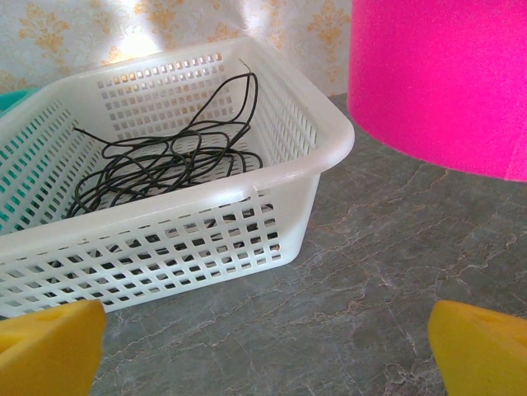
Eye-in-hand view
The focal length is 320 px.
(1) If the hand keeps moving straight where it points, how far until the fingertips are level with the white basket seen at (127, 255), in m? Round it. Answer in JSON.
Solution: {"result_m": 0.07}
(2) The white basket seen at (127, 255) — left of the gripper or not? Answer in JSON.
Solution: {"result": true}
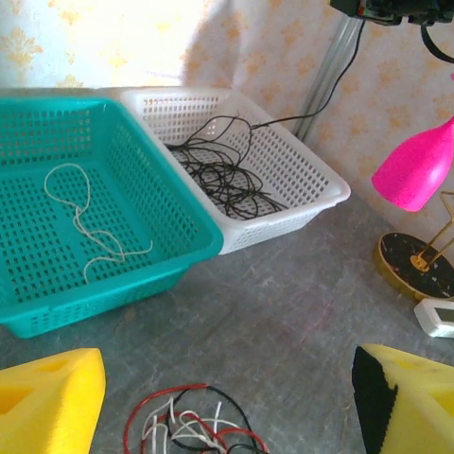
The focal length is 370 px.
(3) If the hand keeps moving straight where it points, how far until the fingertips are level with the teal basket seen at (19, 255), in m? Round it. Answer in JSON.
Solution: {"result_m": 0.32}
(4) The teal basket seen at (19, 255) — left of the gripper or not? Answer in JSON.
Solution: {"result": true}
